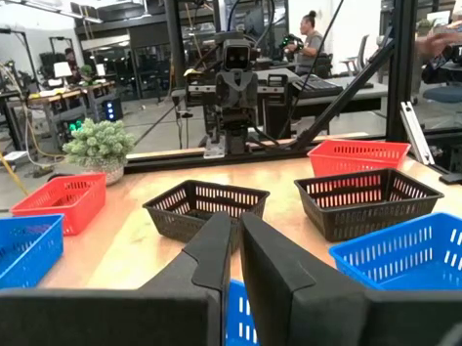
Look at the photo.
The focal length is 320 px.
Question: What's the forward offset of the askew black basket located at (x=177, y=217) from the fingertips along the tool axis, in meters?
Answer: Looking down the gripper's axis, the fingertips are behind the askew black basket located at (x=177, y=217) by 0.291 meters.

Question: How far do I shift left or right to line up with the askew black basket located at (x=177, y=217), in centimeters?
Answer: With respect to the gripper tips, the lateral displacement of the askew black basket located at (x=177, y=217) is 4.6 centimeters to the left.

